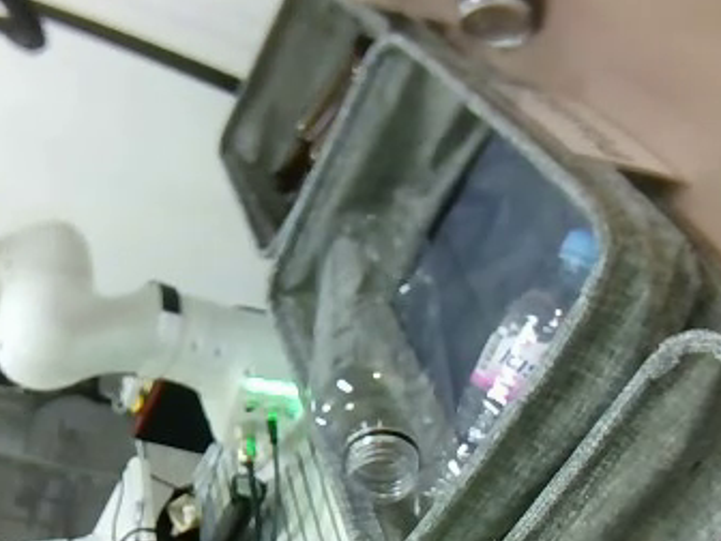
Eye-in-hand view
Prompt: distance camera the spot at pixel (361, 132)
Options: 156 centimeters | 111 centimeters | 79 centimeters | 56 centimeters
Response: 56 centimeters

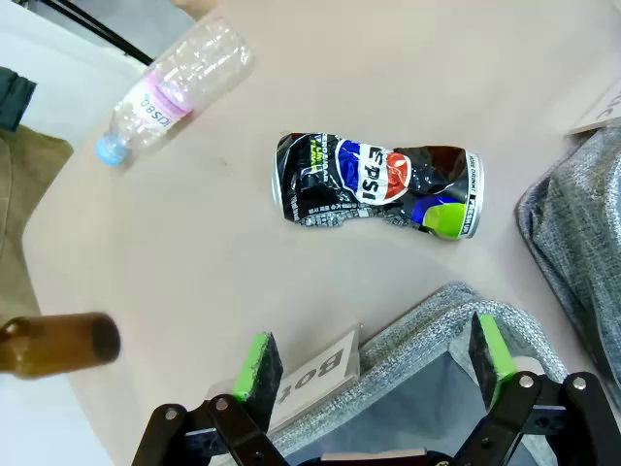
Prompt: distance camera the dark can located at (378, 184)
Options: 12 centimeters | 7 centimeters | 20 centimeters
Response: 20 centimeters

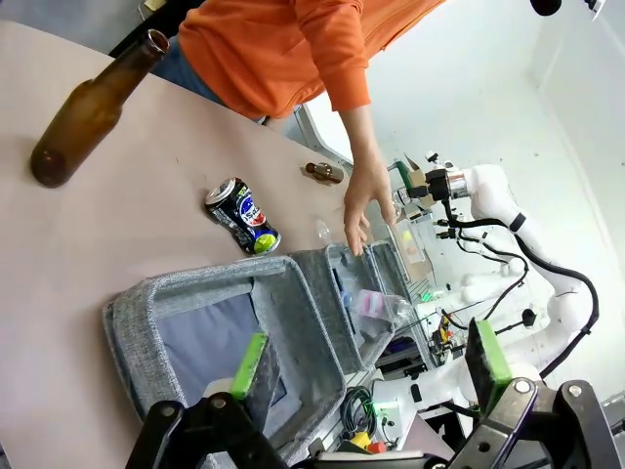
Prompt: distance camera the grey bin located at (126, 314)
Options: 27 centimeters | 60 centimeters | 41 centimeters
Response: 27 centimeters

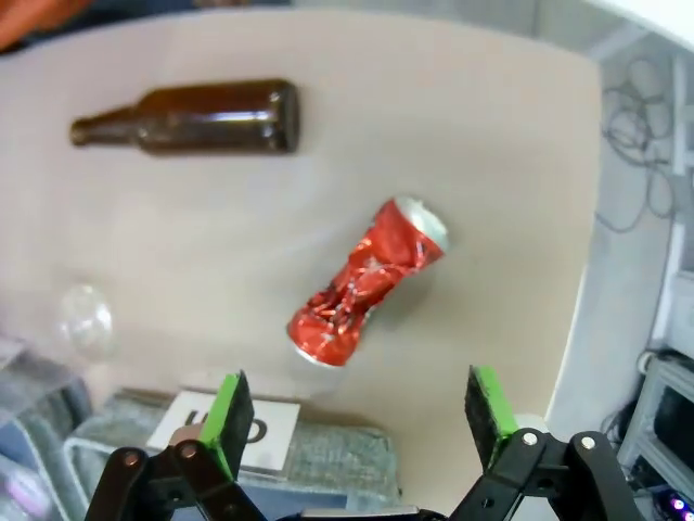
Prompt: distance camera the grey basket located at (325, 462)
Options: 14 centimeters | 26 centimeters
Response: 26 centimeters

